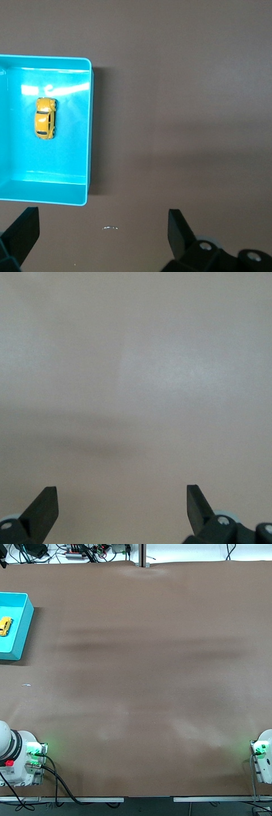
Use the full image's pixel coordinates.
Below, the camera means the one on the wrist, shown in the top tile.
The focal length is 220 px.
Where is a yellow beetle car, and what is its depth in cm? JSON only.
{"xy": [45, 118], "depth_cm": 52.7}
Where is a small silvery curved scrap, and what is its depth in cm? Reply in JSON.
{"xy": [110, 228], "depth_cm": 61.2}
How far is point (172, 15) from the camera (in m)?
0.519
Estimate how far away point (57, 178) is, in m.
0.593
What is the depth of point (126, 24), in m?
0.526
